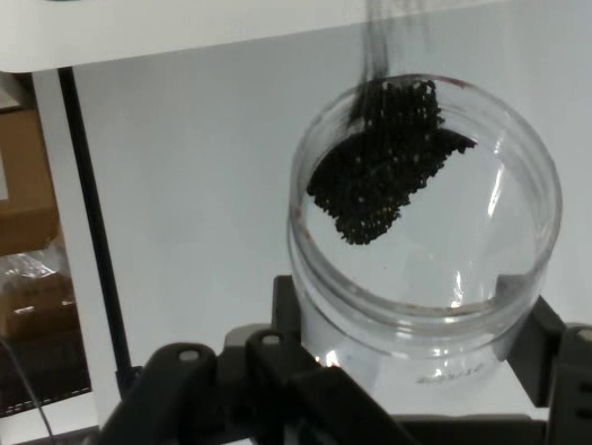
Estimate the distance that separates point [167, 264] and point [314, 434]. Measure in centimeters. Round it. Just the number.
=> 93
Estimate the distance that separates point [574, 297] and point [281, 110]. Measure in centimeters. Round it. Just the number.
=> 52
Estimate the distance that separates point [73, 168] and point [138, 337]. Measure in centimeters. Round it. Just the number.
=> 27
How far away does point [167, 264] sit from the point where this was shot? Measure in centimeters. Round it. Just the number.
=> 102
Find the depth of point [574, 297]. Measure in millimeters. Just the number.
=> 1018
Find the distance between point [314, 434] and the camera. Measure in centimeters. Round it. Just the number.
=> 11
